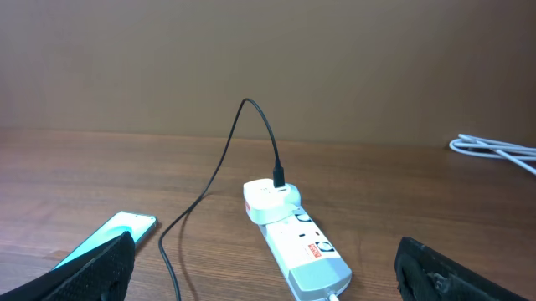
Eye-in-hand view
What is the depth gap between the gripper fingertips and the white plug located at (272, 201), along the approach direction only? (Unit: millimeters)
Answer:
207
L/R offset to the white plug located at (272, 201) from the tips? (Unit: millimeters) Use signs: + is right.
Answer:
+7
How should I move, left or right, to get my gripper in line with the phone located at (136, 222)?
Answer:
left
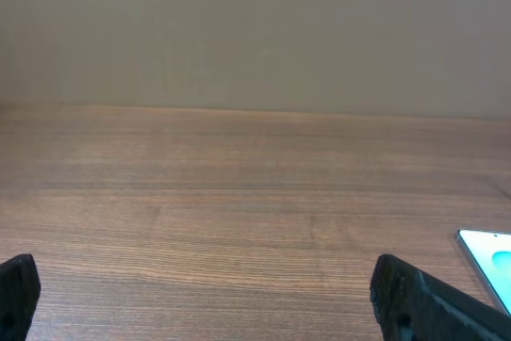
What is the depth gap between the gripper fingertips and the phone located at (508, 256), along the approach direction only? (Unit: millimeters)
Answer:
172
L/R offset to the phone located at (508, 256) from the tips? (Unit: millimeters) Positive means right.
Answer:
+279
